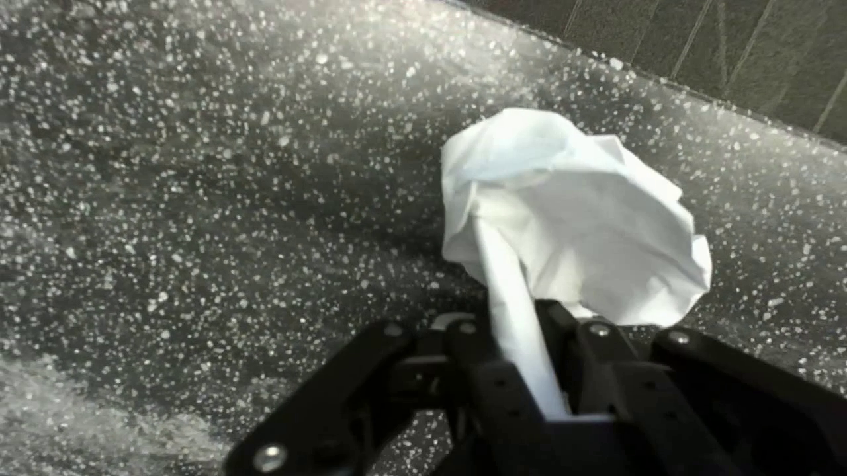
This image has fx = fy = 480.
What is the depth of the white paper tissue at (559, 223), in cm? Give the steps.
True span ≈ 8.1 cm
Edge pixels: (489, 118), (627, 324)
Span in the image = √((627 − 489)² + (324 − 118)²) = 248 px
Depth = focal length × true span / span in the image = 480 × 8.1 / 248 = 15.7 cm
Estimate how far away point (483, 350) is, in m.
0.117
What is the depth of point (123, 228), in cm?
19.1
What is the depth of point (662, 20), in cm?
92.9
